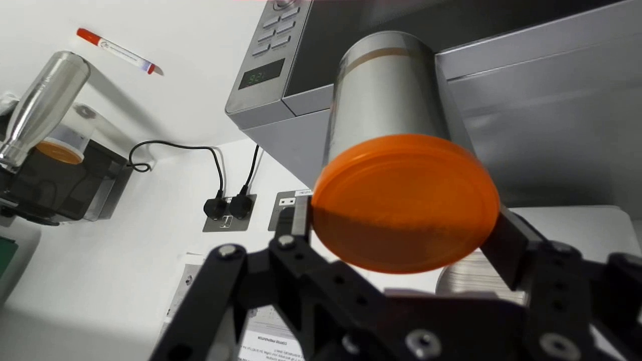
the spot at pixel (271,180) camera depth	77.2 centimetres
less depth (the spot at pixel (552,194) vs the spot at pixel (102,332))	the spot at pixel (552,194)
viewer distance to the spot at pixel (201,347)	7.8 centimetres
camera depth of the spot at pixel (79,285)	104.0 centimetres
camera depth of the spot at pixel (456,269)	35.6 centimetres
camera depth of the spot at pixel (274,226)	69.9 centimetres
